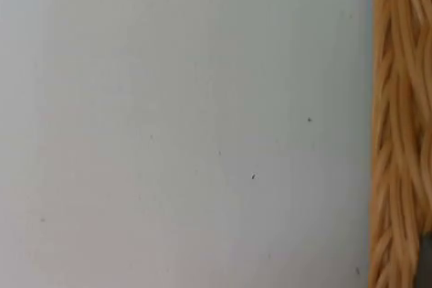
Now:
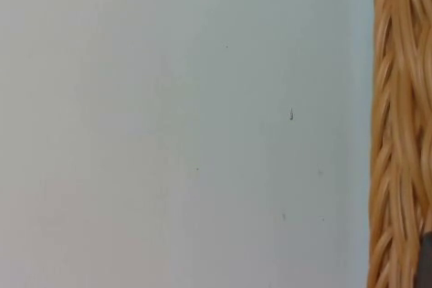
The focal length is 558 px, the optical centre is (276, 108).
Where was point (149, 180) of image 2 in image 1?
out of view
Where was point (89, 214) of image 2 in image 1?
out of view
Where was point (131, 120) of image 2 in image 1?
out of view
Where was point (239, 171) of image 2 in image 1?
out of view
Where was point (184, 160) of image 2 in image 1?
out of view
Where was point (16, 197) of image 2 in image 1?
out of view
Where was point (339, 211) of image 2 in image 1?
out of view
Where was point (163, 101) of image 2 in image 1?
out of view
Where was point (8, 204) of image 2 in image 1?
out of view
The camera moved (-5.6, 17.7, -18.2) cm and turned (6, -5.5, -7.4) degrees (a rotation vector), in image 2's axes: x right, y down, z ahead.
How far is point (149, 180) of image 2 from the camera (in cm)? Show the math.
In image 1: out of view, so can't triangulate
Depth ≈ 28.2 cm
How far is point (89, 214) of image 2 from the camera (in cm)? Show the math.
In image 1: out of view, so can't triangulate
Depth ≈ 26.4 cm
